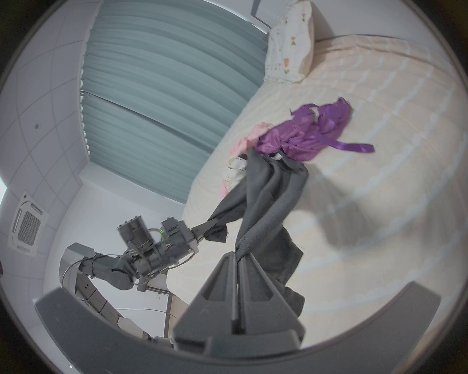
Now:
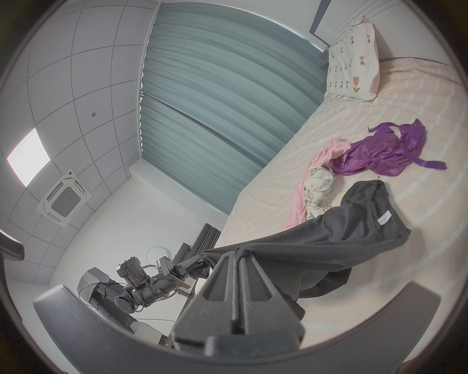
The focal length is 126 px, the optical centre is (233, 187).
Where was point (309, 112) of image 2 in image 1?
[251, 96]
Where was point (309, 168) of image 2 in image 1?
[229, 158]
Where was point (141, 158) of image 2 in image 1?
[89, 162]
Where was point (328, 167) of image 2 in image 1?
[246, 155]
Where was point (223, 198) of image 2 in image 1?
[178, 189]
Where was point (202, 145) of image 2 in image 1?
[149, 139]
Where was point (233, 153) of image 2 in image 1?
[181, 143]
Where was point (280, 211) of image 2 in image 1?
[218, 199]
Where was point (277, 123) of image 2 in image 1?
[221, 109]
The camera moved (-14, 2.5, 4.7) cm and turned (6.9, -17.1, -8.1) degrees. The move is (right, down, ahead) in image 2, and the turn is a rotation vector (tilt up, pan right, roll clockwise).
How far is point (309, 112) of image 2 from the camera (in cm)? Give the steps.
Same point in image 1: (251, 96)
Lens distortion: too large to triangulate
Depth by eye ≈ 118.3 cm
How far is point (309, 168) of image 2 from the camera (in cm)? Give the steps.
Same point in image 1: (229, 158)
Lens distortion: too large to triangulate
Depth by eye ≈ 40.6 cm
